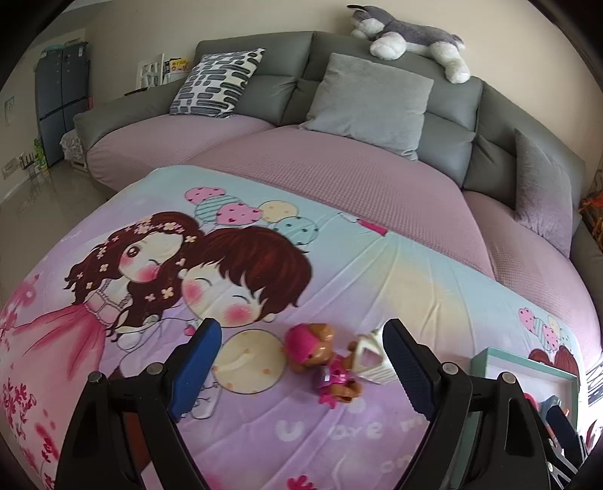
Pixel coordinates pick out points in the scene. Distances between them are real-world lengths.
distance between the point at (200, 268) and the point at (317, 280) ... 0.131 m.
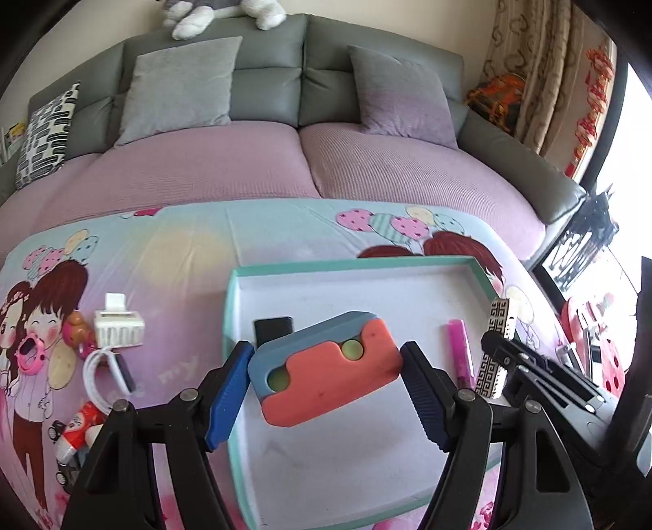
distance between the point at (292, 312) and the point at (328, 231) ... 0.132 m.
